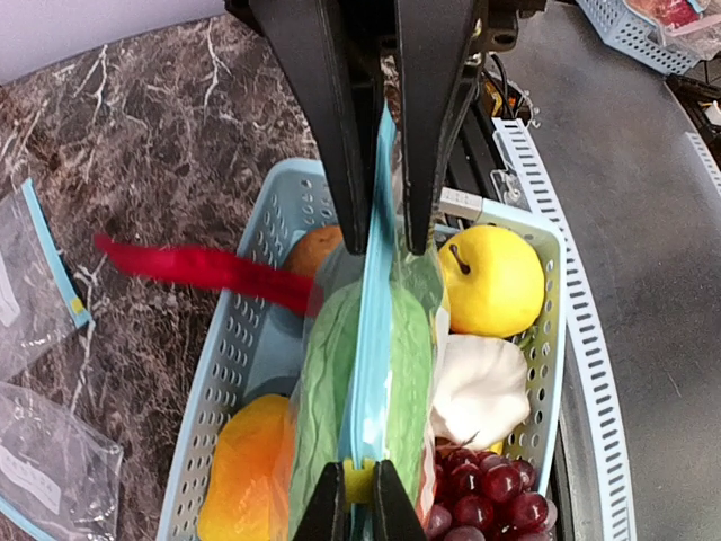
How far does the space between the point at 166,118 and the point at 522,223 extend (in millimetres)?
374

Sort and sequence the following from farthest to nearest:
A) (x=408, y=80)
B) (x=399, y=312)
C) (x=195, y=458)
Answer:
(x=195, y=458) → (x=399, y=312) → (x=408, y=80)

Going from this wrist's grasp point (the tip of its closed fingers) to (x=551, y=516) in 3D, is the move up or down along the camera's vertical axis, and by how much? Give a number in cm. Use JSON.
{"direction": "down", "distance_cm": 7.0}

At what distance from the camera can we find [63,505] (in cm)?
22.0

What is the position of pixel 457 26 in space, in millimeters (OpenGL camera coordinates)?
(23, 53, -69)

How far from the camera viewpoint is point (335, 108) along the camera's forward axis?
8.6 centimetres

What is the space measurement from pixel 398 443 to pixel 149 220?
318mm

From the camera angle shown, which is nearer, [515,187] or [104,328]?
[104,328]

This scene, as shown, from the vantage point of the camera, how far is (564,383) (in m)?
0.281

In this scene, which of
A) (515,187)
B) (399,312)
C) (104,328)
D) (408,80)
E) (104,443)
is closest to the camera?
(408,80)

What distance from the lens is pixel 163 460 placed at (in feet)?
0.828

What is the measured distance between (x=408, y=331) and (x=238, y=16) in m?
0.110

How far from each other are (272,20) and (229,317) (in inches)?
6.95

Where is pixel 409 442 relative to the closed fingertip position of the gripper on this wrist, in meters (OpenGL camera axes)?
(0.015, 0.004, -0.012)

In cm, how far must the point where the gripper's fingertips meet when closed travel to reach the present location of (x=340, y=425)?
1.5

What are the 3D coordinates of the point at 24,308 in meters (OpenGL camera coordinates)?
(-0.320, -0.035, -0.283)

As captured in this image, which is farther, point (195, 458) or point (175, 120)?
point (175, 120)

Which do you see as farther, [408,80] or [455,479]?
[455,479]

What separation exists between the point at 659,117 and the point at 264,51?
57.1 cm

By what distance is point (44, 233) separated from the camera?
313 mm

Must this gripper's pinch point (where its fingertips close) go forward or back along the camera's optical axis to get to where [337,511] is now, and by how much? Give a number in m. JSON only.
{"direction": "back", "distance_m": 0.023}

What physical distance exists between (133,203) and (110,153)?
3.32 inches

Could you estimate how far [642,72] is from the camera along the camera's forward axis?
455mm

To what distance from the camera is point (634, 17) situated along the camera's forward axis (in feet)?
1.234

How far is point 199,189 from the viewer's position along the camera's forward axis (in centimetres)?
34.0

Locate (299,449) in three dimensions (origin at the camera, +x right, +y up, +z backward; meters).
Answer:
(-0.015, -0.051, -0.104)

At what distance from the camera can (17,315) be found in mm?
279
